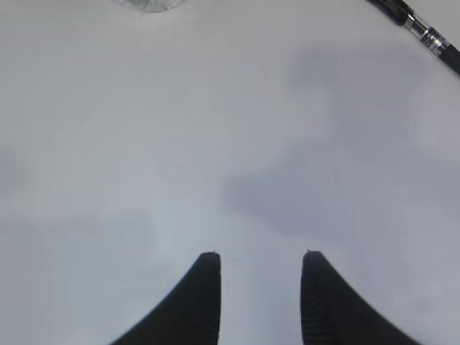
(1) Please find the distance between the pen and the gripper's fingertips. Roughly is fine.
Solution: Around 25 centimeters.
